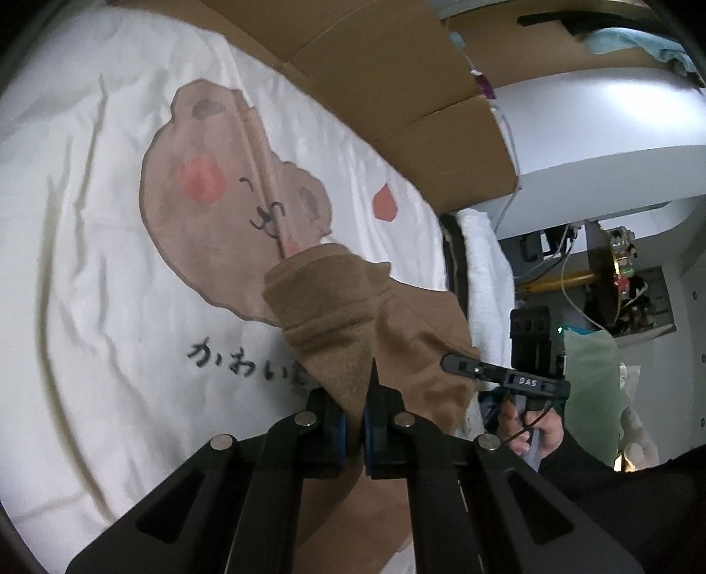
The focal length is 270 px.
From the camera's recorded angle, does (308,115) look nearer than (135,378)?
No

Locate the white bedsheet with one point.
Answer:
[88, 264]

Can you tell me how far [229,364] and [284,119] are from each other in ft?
0.739

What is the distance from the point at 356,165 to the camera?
318 millimetres

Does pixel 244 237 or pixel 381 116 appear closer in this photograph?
pixel 244 237

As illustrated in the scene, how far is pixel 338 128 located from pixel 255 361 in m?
0.294

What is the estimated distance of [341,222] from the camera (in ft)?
0.858

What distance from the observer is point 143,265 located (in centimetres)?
11.5

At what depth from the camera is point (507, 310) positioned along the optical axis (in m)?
0.543

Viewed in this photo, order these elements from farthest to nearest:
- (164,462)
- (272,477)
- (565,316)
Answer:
1. (565,316)
2. (164,462)
3. (272,477)

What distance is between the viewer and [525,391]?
20.8cm

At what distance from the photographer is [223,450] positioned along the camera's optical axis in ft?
0.220

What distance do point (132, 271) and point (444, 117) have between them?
0.425 meters

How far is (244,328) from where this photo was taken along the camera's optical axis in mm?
157

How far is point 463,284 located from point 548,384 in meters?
0.277

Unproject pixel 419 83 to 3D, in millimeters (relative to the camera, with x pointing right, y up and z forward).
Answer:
(90, 300, 287)

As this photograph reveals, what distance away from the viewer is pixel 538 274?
894 millimetres

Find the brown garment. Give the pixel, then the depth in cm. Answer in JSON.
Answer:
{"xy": [336, 304], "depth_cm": 11.5}

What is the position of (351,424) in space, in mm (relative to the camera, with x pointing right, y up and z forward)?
(-2, -51, 100)

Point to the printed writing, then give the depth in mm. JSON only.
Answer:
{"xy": [244, 362], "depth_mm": 154}
